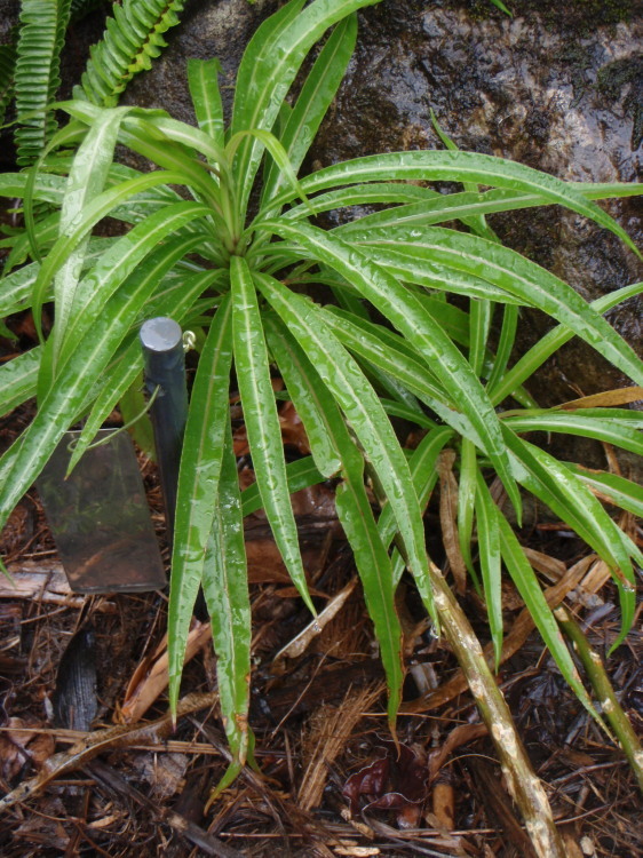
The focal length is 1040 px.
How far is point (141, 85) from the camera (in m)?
0.83
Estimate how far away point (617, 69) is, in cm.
73.8
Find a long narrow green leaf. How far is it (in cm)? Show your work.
Position in the image: (198, 485)
Edges: (171, 705), (225, 300)
Size in the image = √((225 − 171)² + (705 − 300)²) = 409 px
True size ≈ 23.0 cm
Depth = focal length × true size / size in the image = 1040 × 23.0 / 409 = 58.5 cm
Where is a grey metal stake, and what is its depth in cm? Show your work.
Position in the image: (167, 400)
Edges: (163, 316), (169, 540)
Size in the image = √((169 − 163)² + (540 − 316)²) = 224 px
True size ≈ 11.8 cm
Depth = focal length × true size / size in the image = 1040 × 11.8 / 224 = 54.8 cm
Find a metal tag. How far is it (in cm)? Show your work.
Position in the image: (102, 517)
Edges: (76, 431), (124, 592)
Size in the image = √((124 − 76)² + (592 − 431)²) = 168 px
True size ≈ 10.5 cm
Depth = focal length × true size / size in the image = 1040 × 10.5 / 168 = 65.0 cm
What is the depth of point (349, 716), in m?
0.69
